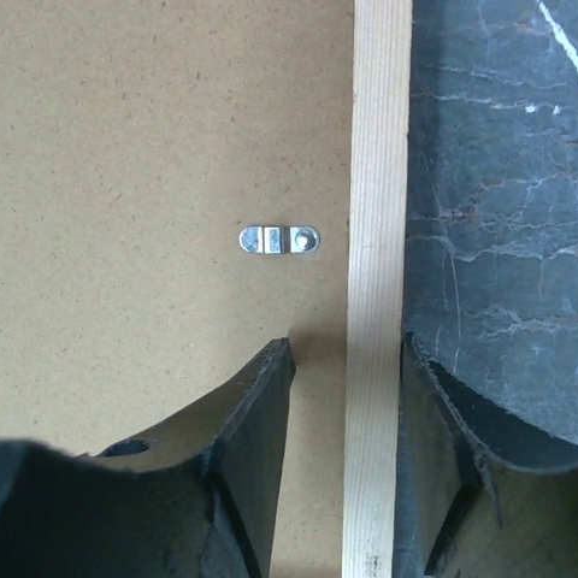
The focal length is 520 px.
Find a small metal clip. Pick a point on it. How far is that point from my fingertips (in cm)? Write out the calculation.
Where the fingertips would meet: pixel (344, 349), depth ≈ 15.0 cm
Small metal clip: pixel (261, 240), depth ≈ 15.6 cm
Forward = object depth - fingertip depth = 15.6 - 15.0 = 0.6 cm
Right of the fingertips ≈ -2.5 cm
Down from the fingertips ≈ -3.2 cm
Distance = sqrt(forward^2 + right^2 + down^2) = sqrt(0.6^2 + (-2.5)^2 + (-3.2)^2) = 4.1 cm
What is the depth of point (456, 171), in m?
0.152
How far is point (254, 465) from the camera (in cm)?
9.0
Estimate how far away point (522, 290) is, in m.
0.155
